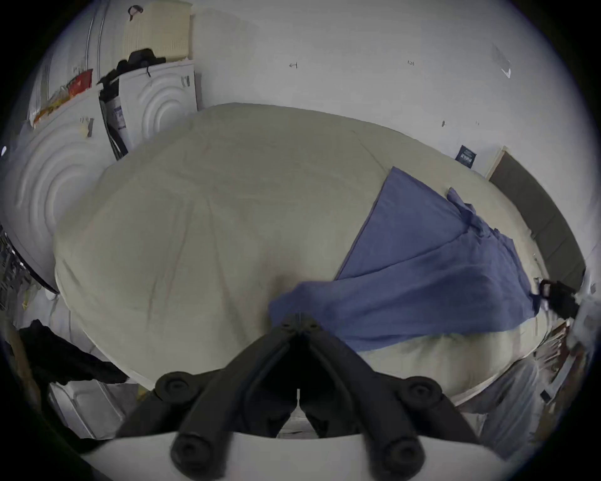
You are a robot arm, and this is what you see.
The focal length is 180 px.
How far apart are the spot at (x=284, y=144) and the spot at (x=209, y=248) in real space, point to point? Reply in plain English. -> A string stretched from the spot at (x=284, y=144) to the spot at (x=209, y=248) would measure 33.1 centimetres.
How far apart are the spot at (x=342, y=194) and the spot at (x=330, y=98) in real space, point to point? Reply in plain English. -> A string stretched from the spot at (x=342, y=194) to the spot at (x=330, y=98) would measure 91.0 centimetres.
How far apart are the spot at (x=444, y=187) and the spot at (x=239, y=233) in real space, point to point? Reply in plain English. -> A string stretched from the spot at (x=444, y=187) to the spot at (x=239, y=233) would measure 56.3 centimetres.
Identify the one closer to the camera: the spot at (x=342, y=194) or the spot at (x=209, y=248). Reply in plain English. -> Comparing the spot at (x=342, y=194) with the spot at (x=209, y=248), the nearer to the camera is the spot at (x=209, y=248).
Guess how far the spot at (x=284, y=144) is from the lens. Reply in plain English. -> Measured from the camera, the spot at (x=284, y=144) is 40.2 centimetres away.
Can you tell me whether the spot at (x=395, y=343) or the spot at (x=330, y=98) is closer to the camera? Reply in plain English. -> Of the spot at (x=395, y=343) and the spot at (x=330, y=98), the one in front from the camera's view is the spot at (x=395, y=343).
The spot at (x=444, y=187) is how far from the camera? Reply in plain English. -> The spot at (x=444, y=187) appears at a camera distance of 40.5 centimetres.
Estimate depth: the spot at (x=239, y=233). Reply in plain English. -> Seen from the camera, the spot at (x=239, y=233) lies at a depth of 21.9 centimetres.
